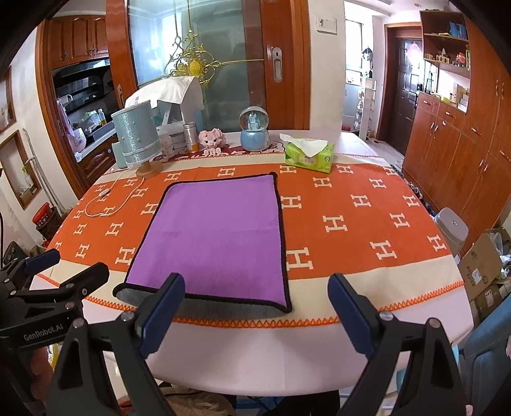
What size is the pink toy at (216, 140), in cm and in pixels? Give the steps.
Actual span ≈ 8.6 cm
Edges: (200, 144), (225, 139)
Span in the image = √((225 - 200)² + (144 - 139)²) = 25 px
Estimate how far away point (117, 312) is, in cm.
25.2
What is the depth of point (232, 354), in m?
0.217
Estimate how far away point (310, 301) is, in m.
0.265
